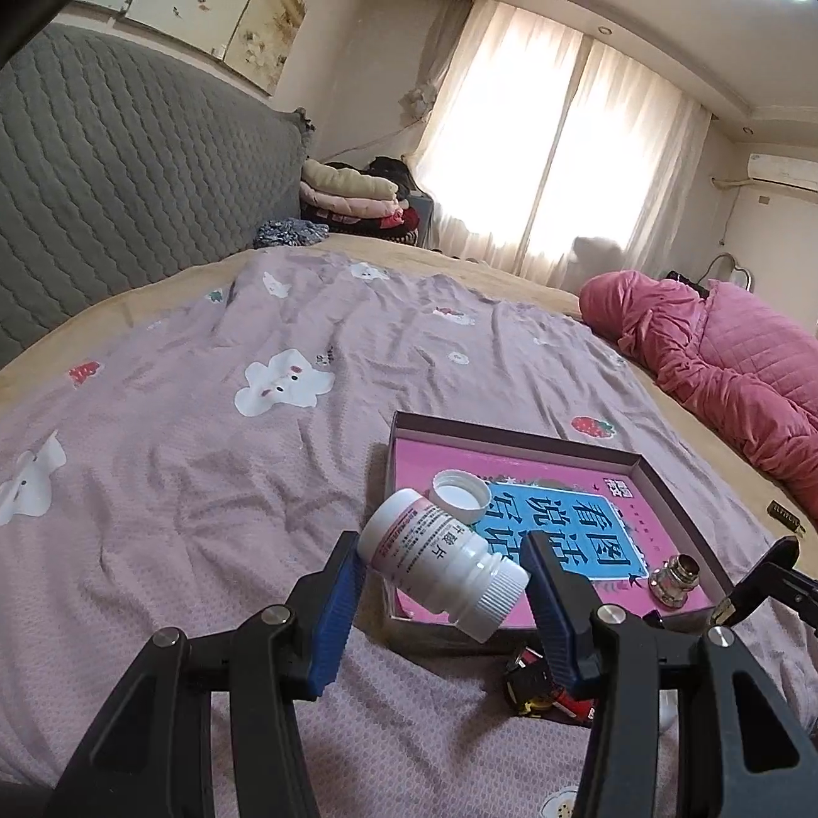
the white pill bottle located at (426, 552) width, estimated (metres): 0.025
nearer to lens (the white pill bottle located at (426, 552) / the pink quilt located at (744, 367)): white pill bottle
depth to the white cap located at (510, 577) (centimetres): 9.8
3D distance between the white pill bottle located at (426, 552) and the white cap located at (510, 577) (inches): 0.9
